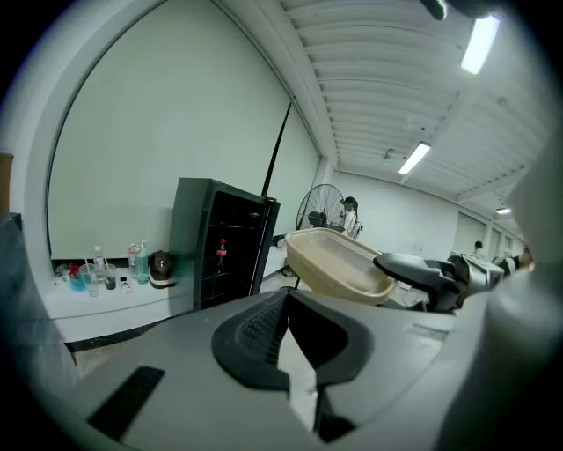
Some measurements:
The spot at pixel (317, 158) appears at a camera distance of 293.5 cm.
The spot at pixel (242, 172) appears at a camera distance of 121.0 cm.
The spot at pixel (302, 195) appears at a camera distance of 266.1 cm.
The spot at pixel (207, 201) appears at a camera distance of 43.2 cm.
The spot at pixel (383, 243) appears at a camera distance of 340.1 cm.
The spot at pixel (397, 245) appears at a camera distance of 325.5 cm.
